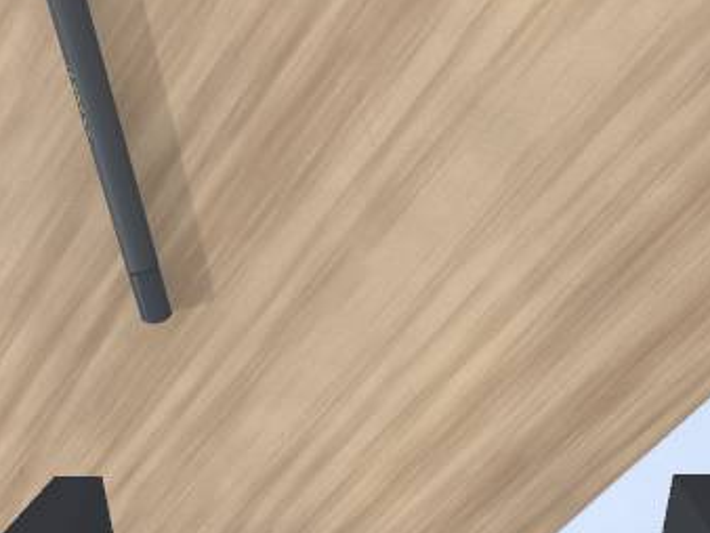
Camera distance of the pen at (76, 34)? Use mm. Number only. 166
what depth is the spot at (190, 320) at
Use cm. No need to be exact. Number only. 20
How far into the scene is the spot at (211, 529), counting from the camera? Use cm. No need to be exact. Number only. 22
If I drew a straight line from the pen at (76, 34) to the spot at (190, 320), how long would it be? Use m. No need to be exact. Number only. 0.07
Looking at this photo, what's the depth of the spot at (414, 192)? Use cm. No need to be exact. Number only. 18
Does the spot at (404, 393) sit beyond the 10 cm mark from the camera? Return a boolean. true
